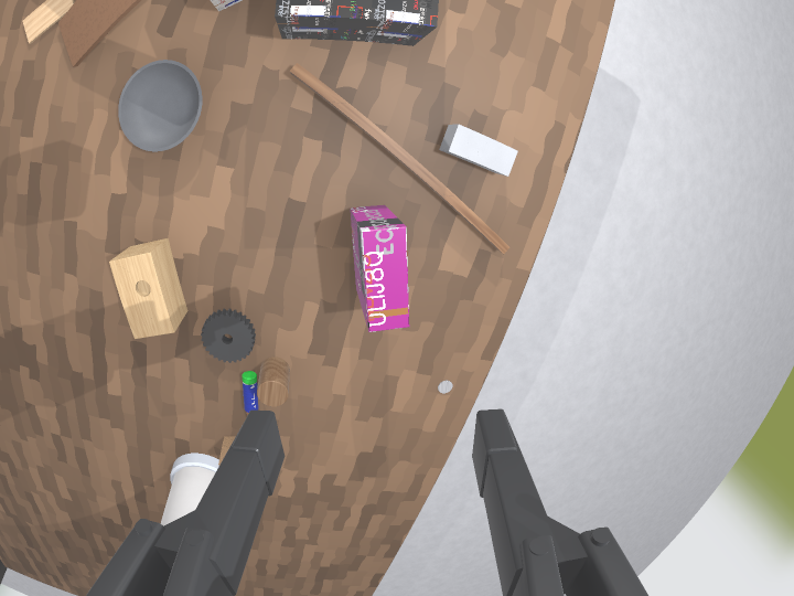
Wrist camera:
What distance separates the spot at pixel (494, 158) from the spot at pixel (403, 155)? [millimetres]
around 87 millimeters
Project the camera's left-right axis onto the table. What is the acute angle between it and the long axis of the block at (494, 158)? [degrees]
around 20 deg
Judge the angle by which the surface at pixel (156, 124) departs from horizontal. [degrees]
around 2 deg
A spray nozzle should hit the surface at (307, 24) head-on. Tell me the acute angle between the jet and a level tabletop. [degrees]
around 0 deg
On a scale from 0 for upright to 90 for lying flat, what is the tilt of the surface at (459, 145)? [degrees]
around 89 deg
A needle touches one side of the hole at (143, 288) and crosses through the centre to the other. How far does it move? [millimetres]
around 16 millimeters
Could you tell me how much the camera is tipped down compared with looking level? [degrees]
around 64 deg
